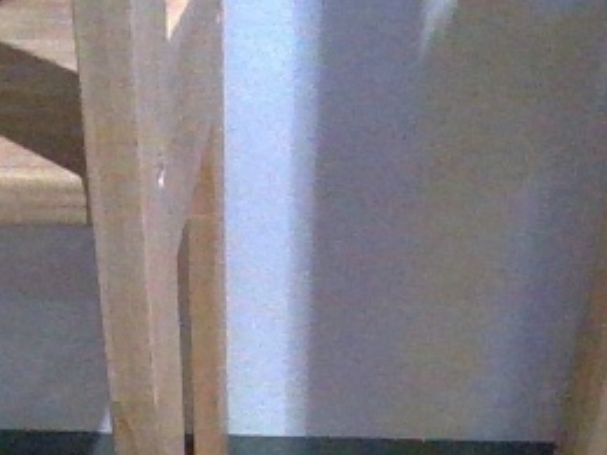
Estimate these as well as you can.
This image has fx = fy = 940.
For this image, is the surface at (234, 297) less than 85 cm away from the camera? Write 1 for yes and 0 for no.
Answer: 1
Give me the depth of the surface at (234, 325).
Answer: roughly 65.4 cm
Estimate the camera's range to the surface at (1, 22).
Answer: roughly 45.9 cm
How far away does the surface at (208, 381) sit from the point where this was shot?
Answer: roughly 61.2 cm
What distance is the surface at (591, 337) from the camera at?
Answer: roughly 63.4 cm
